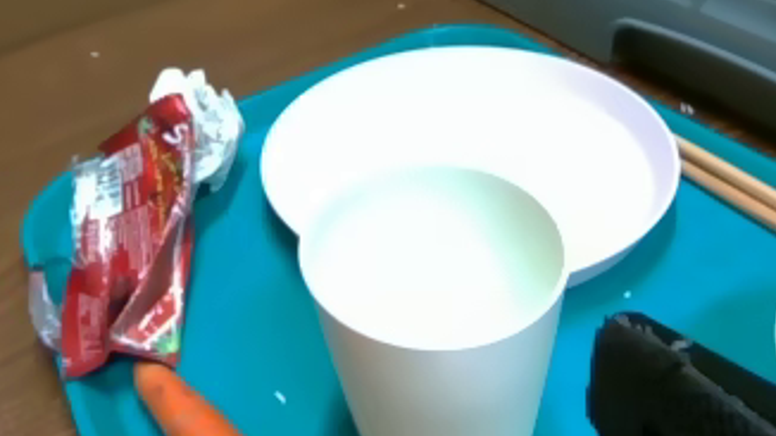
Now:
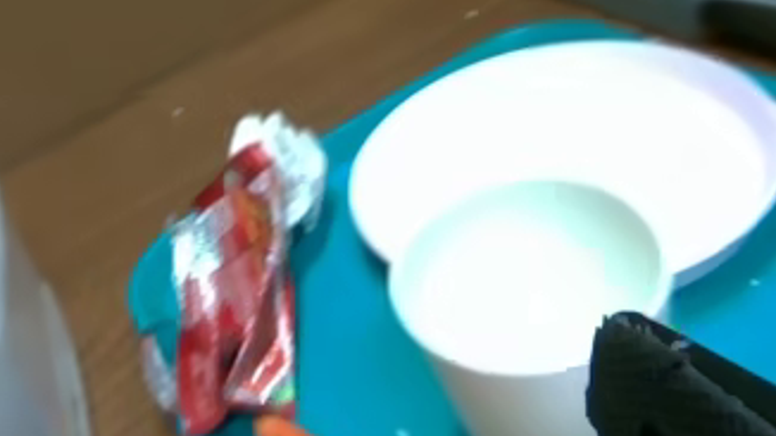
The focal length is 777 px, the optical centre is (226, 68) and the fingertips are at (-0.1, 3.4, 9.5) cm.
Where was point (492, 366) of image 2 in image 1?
[389, 338]
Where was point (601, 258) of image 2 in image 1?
[502, 252]
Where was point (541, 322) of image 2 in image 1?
[439, 304]
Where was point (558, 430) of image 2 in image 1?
[446, 406]
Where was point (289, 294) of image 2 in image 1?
[186, 248]
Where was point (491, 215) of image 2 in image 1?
[405, 195]
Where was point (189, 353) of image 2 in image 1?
[77, 293]
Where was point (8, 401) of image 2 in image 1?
out of view
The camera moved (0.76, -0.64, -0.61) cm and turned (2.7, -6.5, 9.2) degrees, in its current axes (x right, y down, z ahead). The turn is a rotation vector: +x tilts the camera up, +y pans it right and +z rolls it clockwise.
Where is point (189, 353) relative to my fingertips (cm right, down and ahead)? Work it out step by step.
Match in image 1: (77, 293)
Lens distortion: small
Without the rotation = (77, 293) rotated by (-2.7, 6.5, -9.2) degrees = (206, 344)
Shift in x = 206 - 189 = 17 px
Pixels from centre = 206 - 226 = -20 px
Depth = (focal length * move right - pixels from centre * move ahead) / shift = (777 * 0.76 - (-20) * (-0.61)) / 17 = (590.52 - 12.2) / 17 = 578.32 / 17 = 34.0 cm
Right of the camera = (x - centre x) * depth / focal length = (189 - 226) * 34.0 / 777 = -1.6 cm
Down from the camera = (y - centre y) * depth / focal length = (353 - 68) * 34.0 / 777 = 12.5 cm
Offset = (right, down, depth) - fingertips = (-1.6, 12.5, 34.0) - (-0.1, 3.4, 9.5) = (-1.5, 9.1, 24.5) cm
If I closed now, would that point be between the fingertips? no
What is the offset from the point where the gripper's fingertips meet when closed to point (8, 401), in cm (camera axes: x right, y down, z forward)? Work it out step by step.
Match in image 1: out of view, so can't triangulate
Depth by eye ≈ 27.1 cm
Right of the camera = (x - centre x) * depth / focal length = (8 - 226) * 27.1 / 777 = -7.6 cm
Down from the camera = (y - centre y) * depth / focal length = (401 - 68) * 27.1 / 777 = 11.6 cm
Offset = (right, down, depth) - fingertips = (-7.6, 11.6, 27.1) - (-0.1, 3.4, 9.5) = (-7.5, 8.2, 17.6) cm
If I closed now, would that point be between the fingertips? no
